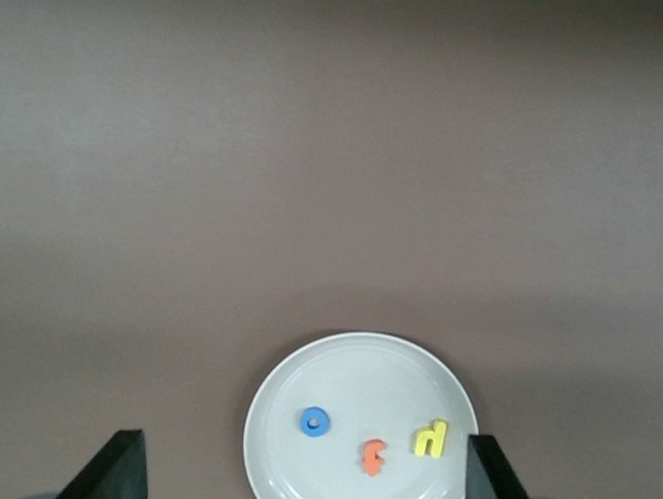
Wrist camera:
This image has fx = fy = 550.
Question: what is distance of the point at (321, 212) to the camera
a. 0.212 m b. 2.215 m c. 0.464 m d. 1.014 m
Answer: c.

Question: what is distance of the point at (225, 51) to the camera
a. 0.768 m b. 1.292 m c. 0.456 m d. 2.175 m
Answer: c.

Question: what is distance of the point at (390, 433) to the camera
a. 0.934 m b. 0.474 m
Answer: b.

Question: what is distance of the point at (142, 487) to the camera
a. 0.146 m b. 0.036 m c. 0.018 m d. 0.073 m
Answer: a.

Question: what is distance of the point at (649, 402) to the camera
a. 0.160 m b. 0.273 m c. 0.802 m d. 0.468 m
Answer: d.

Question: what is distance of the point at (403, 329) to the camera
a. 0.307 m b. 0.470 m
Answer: b.

